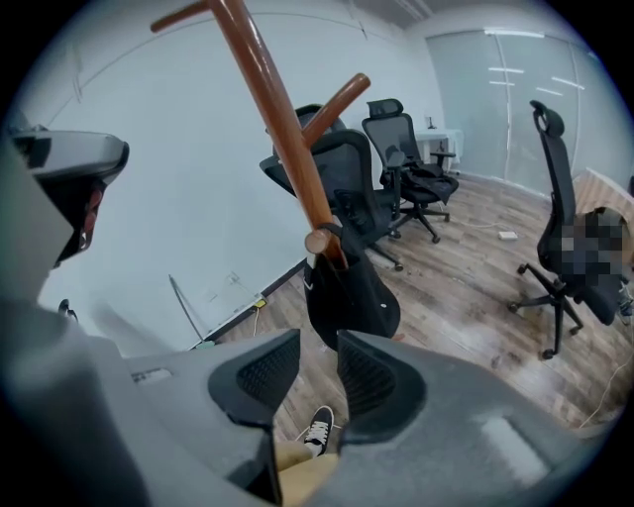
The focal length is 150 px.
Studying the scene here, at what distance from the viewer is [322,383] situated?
2.187ft

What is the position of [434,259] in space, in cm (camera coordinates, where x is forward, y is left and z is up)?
(97.5, -88.3, -5.0)

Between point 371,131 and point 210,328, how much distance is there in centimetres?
216.0

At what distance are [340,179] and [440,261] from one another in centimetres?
97.8

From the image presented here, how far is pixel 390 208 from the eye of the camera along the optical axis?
90.6cm

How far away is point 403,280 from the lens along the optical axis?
0.962m

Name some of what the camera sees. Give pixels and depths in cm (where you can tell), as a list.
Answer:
- black-and-white shoe [317,431]
- reddish-brown wooden coat rack [282,130]: 12.2 cm
- low slanting wooden peg [319,241]

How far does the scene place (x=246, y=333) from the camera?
1073 mm

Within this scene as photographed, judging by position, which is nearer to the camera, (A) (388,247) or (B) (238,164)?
(B) (238,164)

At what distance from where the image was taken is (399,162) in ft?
2.166

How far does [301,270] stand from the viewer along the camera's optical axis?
140.8 cm

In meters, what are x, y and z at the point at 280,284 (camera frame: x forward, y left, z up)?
(1.347, 0.350, -0.291)

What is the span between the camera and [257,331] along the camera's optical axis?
1055mm

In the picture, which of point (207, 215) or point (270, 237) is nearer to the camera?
point (207, 215)

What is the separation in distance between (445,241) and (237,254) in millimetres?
1676

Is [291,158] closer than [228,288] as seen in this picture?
Yes

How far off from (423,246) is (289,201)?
114.8 centimetres

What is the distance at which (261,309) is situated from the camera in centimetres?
121.1
